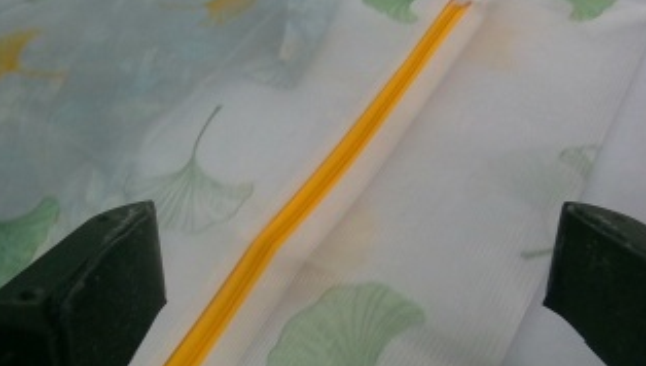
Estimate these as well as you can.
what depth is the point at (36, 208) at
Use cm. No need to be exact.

about 19 cm

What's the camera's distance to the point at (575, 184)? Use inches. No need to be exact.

about 6 in

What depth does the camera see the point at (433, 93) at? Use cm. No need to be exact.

about 20 cm

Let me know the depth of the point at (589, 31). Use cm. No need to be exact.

about 21 cm

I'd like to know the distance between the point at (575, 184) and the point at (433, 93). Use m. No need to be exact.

about 0.07 m

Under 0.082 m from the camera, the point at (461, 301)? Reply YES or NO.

NO

